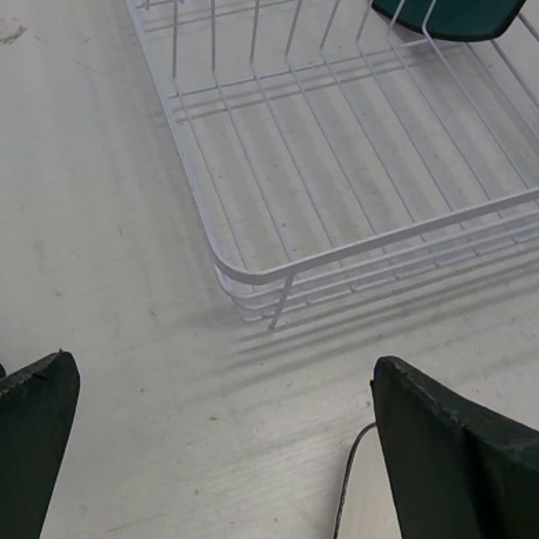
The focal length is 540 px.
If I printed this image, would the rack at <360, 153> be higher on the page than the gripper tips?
Yes.
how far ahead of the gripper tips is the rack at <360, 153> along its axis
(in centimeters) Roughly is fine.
Approx. 27 cm.
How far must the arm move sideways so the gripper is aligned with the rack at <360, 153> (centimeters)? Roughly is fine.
Right 9 cm.
